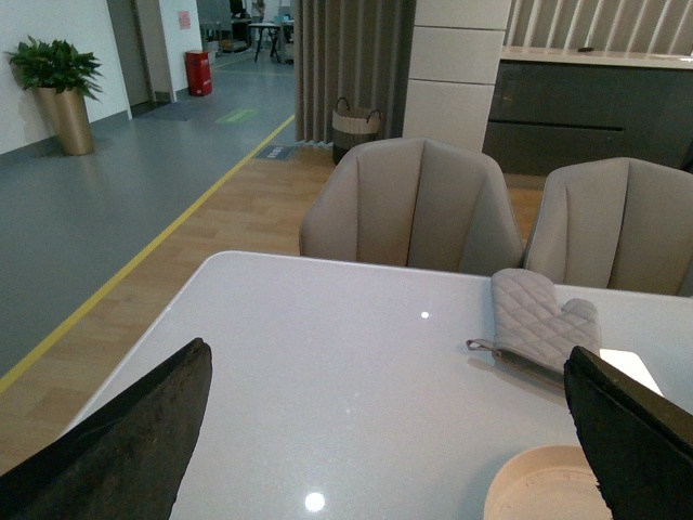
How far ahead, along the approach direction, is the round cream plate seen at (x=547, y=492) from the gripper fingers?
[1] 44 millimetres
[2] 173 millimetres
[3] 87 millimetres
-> 2
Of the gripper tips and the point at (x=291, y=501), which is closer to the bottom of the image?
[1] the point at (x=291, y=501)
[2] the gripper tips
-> 1
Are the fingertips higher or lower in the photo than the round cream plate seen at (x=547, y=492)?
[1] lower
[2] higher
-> 2
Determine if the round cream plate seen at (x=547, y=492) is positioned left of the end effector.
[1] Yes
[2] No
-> 2
